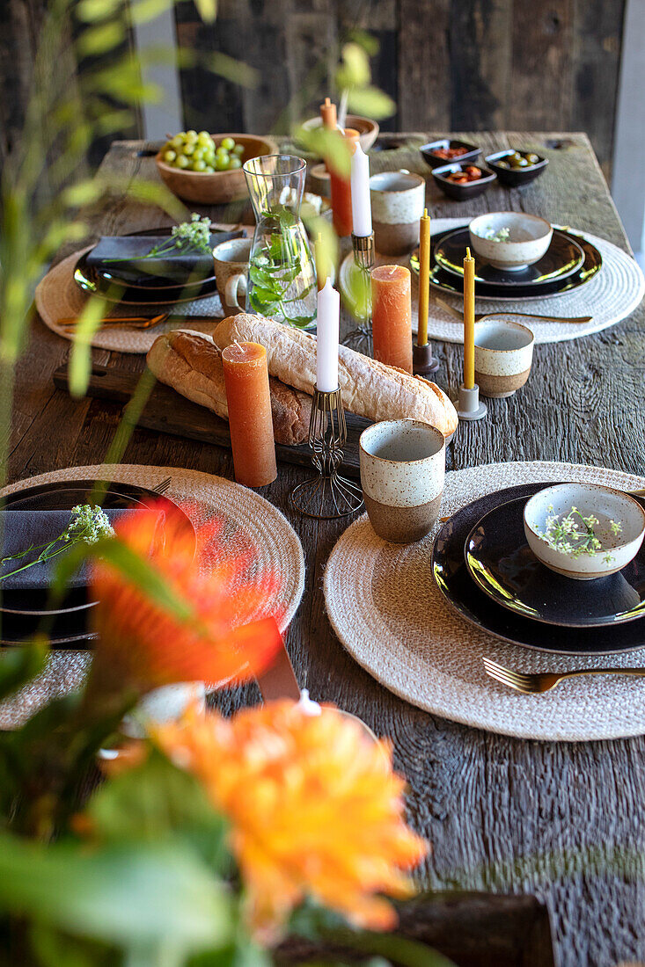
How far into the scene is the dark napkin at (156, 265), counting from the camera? Looks like 1.89 meters.
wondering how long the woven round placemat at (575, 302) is close to 0.41 meters
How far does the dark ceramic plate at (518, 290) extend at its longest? About 0.26 meters.
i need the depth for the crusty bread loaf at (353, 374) 1.54 meters, roughly.
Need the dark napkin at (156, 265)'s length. 0.22 meters or so.
